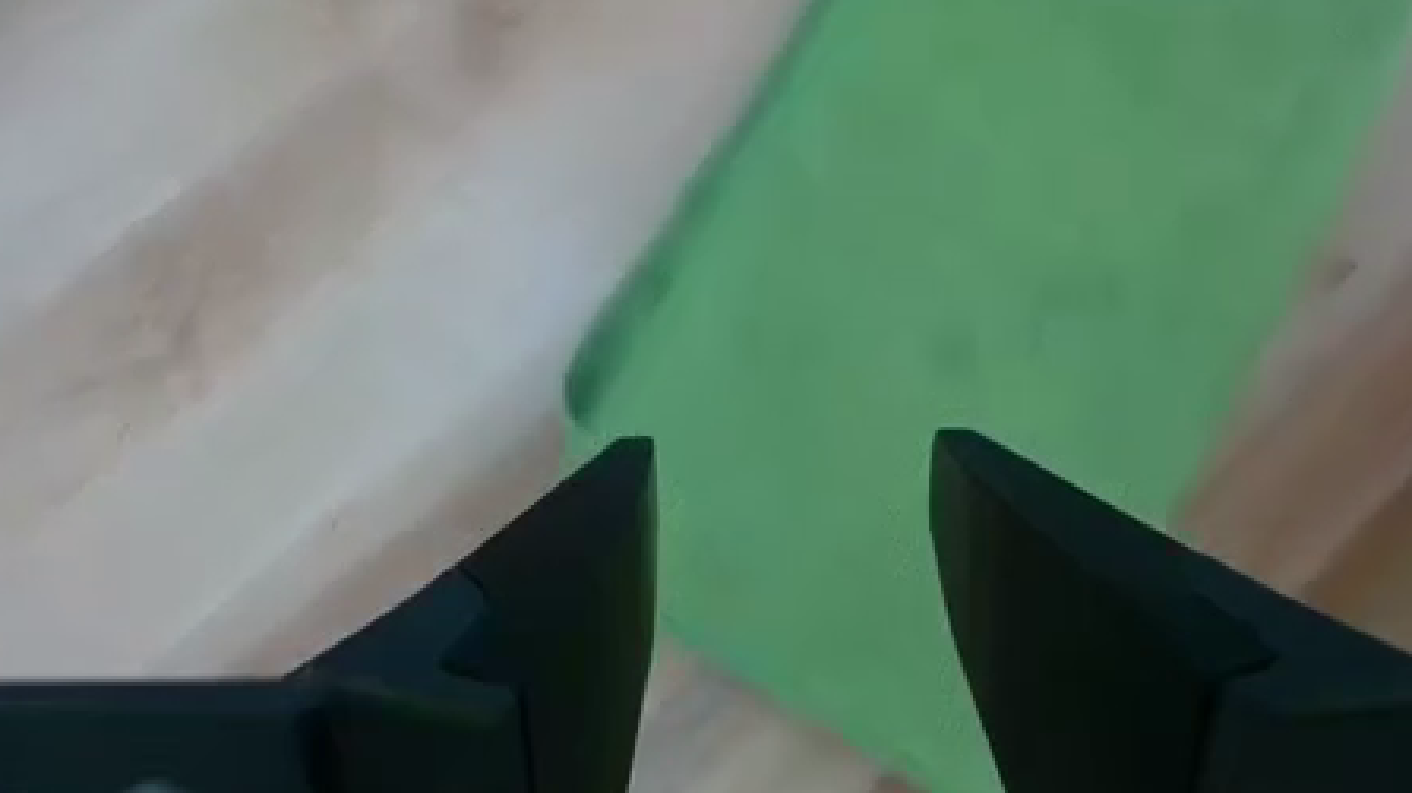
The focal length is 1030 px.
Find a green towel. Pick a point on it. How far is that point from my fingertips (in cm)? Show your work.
Where the fingertips would meet: at (790, 480), depth ≈ 11.0 cm
Green towel: at (996, 225), depth ≈ 27.5 cm
Forward = object depth - fingertip depth = 27.5 - 11.0 = 16.5 cm
Right of the fingertips ≈ 7.1 cm
Down from the fingertips ≈ -3.9 cm
Total distance = sqrt(forward^2 + right^2 + down^2) = sqrt(16.5^2 + 7.1^2 + (-3.9)^2) = 18.4 cm
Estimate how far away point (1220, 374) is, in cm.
27.5
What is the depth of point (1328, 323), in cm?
27.9
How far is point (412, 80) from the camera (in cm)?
26.8
